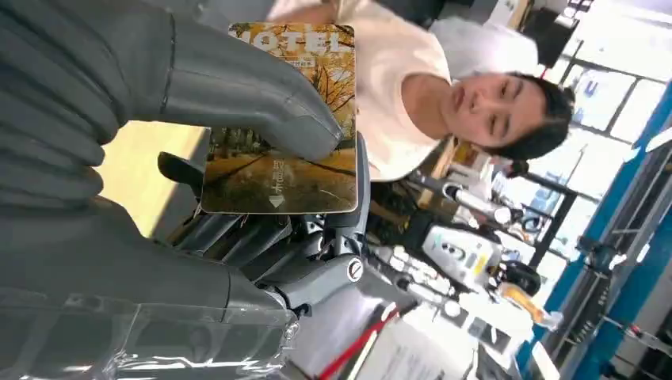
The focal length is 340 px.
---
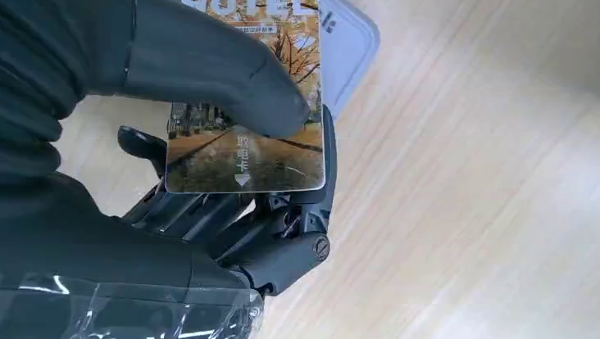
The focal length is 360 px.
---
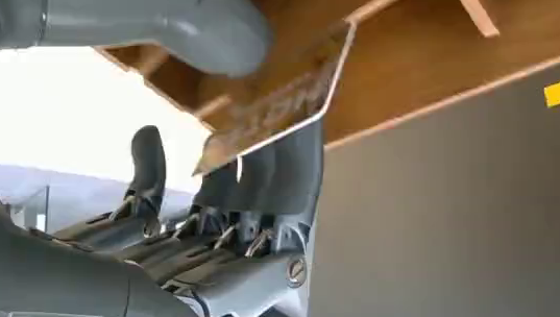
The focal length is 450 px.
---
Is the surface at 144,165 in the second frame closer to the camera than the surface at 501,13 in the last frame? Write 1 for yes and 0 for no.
0
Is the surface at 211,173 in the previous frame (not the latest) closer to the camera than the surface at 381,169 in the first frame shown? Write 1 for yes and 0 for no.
1
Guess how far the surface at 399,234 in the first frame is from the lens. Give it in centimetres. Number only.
200.9
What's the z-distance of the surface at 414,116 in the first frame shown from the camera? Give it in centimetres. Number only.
81.5
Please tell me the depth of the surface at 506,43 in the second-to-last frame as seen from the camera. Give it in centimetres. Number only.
23.7
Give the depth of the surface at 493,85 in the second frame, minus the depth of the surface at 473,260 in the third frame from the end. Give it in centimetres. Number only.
-158.4
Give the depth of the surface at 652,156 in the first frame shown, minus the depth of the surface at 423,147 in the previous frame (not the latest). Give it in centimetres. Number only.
386.2
